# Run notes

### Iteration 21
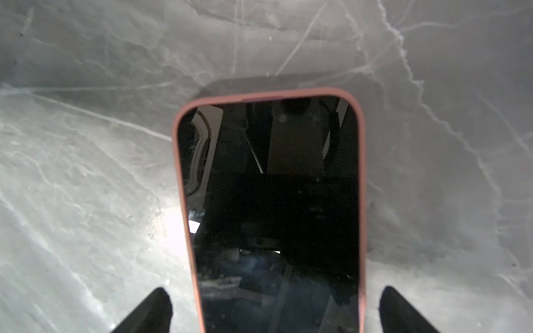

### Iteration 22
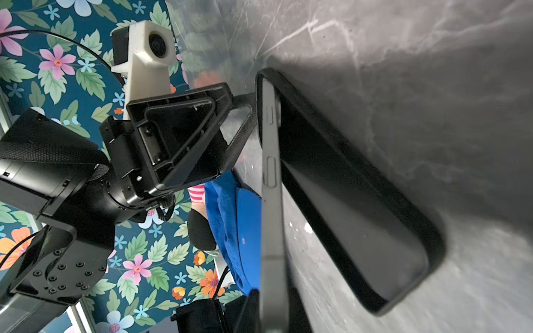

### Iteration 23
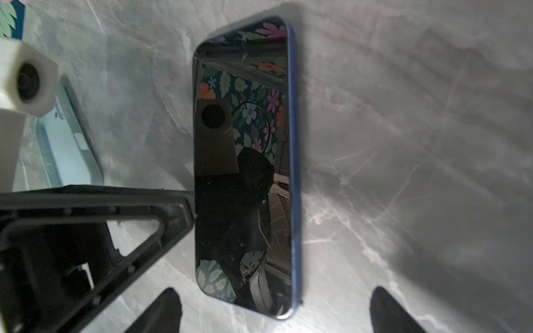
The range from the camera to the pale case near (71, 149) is 27.4 cm.
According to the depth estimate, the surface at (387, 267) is 11.5 cm from the camera.
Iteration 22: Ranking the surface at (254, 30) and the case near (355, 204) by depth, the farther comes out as the surface at (254, 30).
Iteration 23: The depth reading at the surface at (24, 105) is 11.5 cm.
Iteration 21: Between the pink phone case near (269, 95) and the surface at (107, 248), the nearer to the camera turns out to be the pink phone case near (269, 95).
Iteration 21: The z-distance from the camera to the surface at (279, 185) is 10.7 cm.
